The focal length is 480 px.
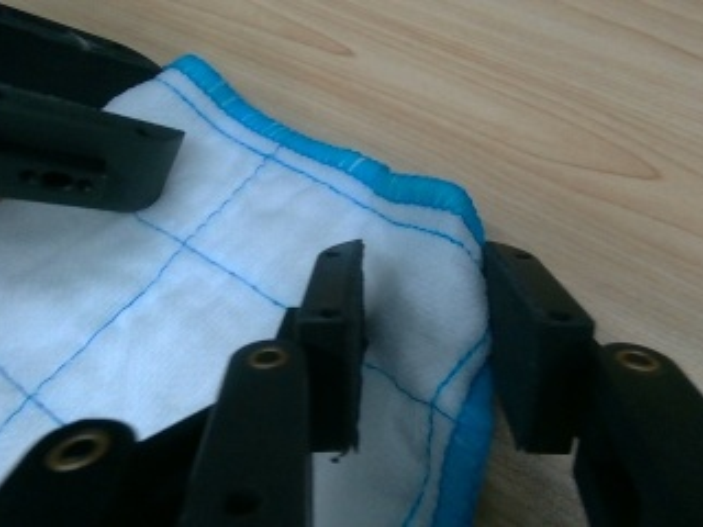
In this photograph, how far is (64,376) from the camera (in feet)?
0.31

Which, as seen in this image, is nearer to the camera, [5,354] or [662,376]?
[662,376]

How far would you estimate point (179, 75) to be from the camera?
137mm

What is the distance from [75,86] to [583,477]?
148 mm

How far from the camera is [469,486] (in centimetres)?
8.0

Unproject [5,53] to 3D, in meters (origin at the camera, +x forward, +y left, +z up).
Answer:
(0.121, 0.085, 0.052)

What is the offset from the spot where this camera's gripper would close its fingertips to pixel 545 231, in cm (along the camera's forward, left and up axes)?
(0.7, -3.5, 1.5)

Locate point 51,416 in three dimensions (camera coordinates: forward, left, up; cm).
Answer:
(9.2, 5.6, -2.9)

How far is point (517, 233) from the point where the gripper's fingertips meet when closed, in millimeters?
32

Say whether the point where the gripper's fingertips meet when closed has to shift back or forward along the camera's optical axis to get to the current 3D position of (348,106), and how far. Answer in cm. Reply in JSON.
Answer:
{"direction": "forward", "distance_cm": 3.3}

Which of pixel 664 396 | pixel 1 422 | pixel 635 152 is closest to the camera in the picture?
pixel 664 396

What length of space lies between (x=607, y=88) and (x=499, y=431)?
10.8 cm

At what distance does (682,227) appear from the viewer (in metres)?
0.12

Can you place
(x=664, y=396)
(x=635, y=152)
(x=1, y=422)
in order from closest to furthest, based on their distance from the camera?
(x=664, y=396) → (x=1, y=422) → (x=635, y=152)

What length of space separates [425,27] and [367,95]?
0.04 metres

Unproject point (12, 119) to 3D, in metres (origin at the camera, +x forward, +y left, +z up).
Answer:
(0.102, 0.070, 0.030)

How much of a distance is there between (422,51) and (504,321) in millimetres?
106

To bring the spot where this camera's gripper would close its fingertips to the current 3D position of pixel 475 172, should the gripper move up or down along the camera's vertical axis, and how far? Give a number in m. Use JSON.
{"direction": "up", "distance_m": 0.031}

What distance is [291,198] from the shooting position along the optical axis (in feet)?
0.37

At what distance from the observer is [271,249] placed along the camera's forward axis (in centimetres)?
10.4

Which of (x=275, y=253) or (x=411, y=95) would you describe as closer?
(x=275, y=253)

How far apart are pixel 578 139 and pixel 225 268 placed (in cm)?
10.2

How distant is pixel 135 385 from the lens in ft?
0.30

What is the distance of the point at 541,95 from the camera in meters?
0.14

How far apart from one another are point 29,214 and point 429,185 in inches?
3.69

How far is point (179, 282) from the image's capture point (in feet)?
0.34

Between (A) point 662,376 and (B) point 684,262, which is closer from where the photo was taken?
(A) point 662,376
